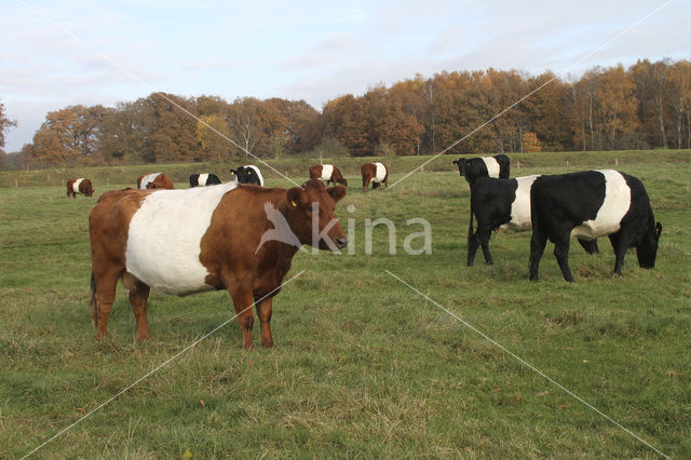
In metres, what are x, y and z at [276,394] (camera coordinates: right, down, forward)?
(-0.60, 1.43, 4.44)

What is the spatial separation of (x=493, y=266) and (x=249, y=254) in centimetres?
649

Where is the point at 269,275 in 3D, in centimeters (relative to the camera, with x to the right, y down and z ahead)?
(-89, 54, 596)

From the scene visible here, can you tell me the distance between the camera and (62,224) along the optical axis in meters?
19.8

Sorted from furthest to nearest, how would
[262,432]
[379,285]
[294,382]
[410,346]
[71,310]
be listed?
1. [379,285]
2. [71,310]
3. [410,346]
4. [294,382]
5. [262,432]

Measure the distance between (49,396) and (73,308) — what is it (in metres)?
4.06

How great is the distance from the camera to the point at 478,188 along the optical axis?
38.2 feet

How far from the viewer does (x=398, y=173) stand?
4294 centimetres

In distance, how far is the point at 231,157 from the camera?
176ft

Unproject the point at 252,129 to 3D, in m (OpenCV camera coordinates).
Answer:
(-10.99, -11.87, 60.06)

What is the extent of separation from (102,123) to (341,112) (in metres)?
34.4

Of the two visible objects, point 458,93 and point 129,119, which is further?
point 129,119

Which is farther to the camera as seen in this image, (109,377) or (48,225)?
(48,225)

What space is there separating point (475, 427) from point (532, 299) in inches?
176

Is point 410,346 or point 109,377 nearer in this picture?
point 109,377

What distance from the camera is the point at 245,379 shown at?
4.75 meters

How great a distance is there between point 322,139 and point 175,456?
63.3 metres

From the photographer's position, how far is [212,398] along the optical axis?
4465 mm

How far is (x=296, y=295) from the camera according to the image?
29.5 feet

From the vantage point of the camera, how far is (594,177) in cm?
938

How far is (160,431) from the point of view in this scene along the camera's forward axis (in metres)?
3.86

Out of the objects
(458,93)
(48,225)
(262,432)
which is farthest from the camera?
(458,93)

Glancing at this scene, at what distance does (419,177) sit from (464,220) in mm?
12993
